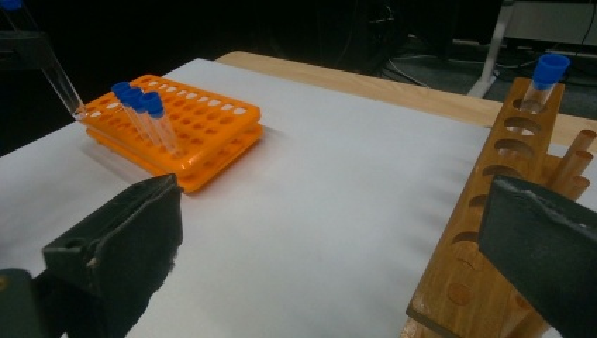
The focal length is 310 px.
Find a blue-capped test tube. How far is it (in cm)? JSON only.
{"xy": [149, 100], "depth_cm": 25.5}
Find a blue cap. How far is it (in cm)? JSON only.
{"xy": [554, 62], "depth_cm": 20.2}
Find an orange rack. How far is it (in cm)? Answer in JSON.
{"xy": [214, 121], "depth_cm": 34.3}
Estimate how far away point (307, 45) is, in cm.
155.1
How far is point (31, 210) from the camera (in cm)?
34.3
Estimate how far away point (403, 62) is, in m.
1.840
